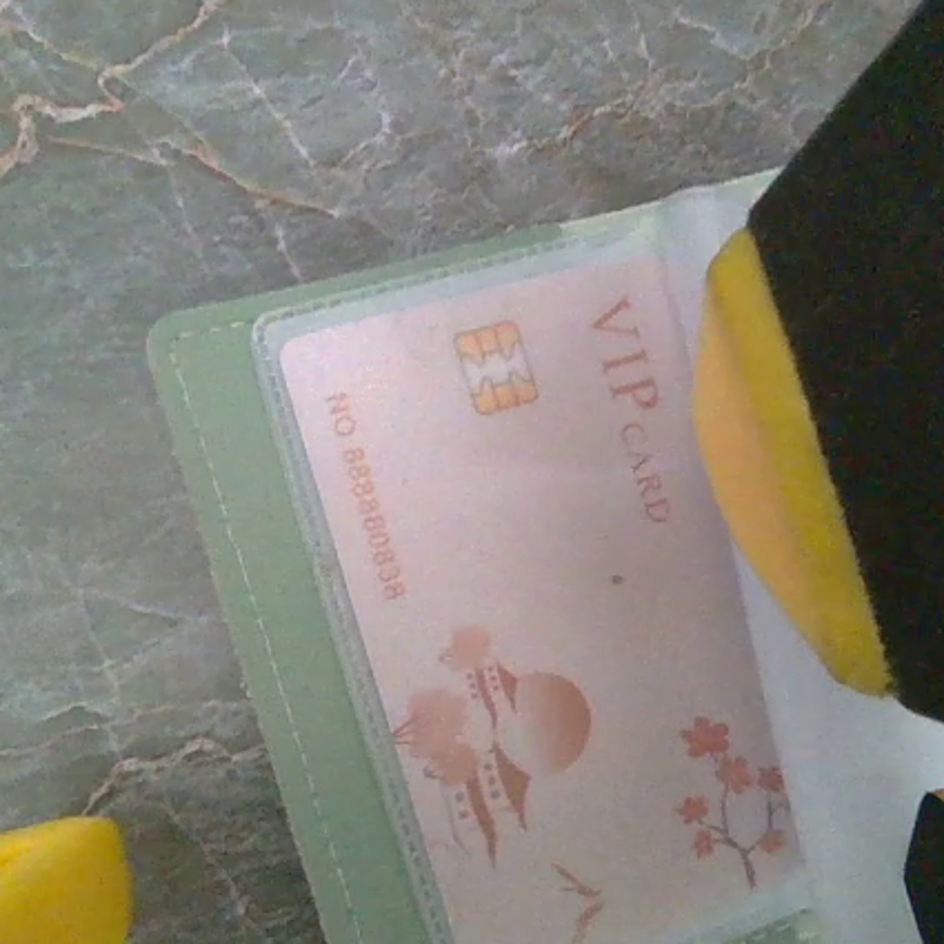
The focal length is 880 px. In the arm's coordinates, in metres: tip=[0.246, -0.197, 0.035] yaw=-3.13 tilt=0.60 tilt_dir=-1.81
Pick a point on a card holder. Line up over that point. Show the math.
Card holder: pixel (227, 558)
Spot straight below the gripper: (495, 808)
Error right in the image: about -0.034 m
Error up in the image: about 0.031 m
Image right, in the arm's axes = (cos(yaw), sin(yaw)) = (cos(-3.13), sin(-3.13)) = (-1.000, -0.012)
Image up, in the arm's axes = (-sin(yaw), cos(yaw)) = (0.012, -1.000)
Move = error right * image right + error up * image up = -0.034 * (-1.000, -0.012) + 0.031 * (0.012, -1.000) = (0.034, -0.031) m
Goal = tip + move = (0.246, -0.197) + (0.034, -0.031) = (0.280, -0.228) m
Length of the move = sqrt(0.034^2 + (-0.031)^2) = 0.046 m
Lined up before the move (within 0.02 m)? 0.046 >= 0.02, so no
